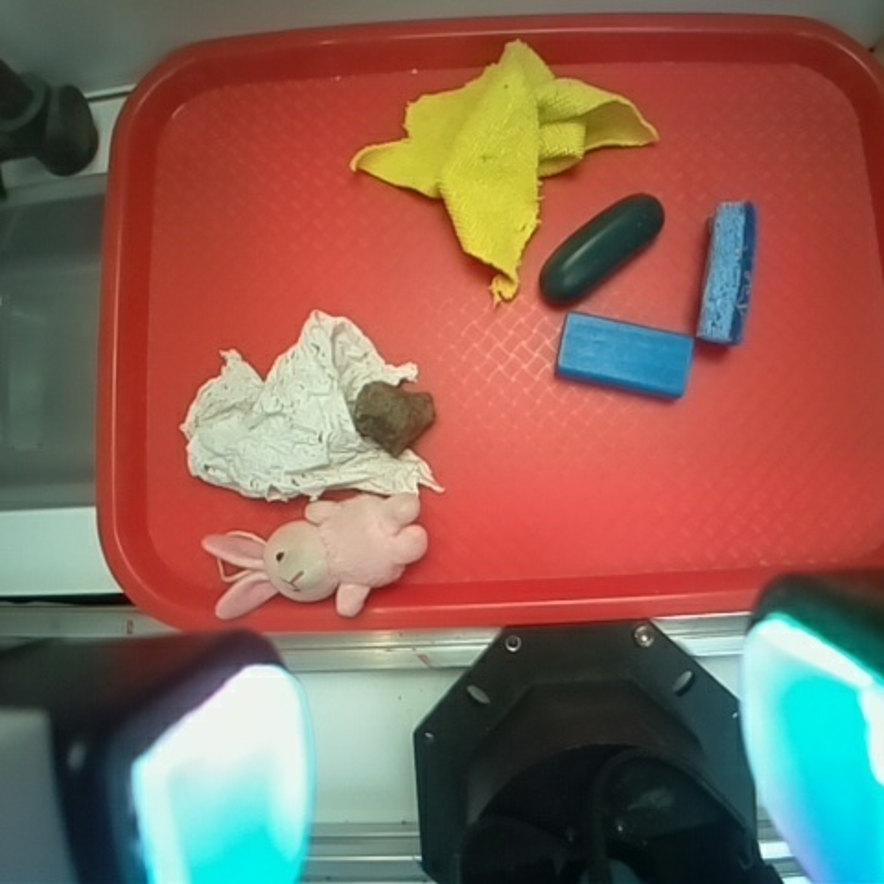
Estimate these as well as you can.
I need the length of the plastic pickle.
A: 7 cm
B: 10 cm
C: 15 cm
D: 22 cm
A
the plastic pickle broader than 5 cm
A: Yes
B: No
B
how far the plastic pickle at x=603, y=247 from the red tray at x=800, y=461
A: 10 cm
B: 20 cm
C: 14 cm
C
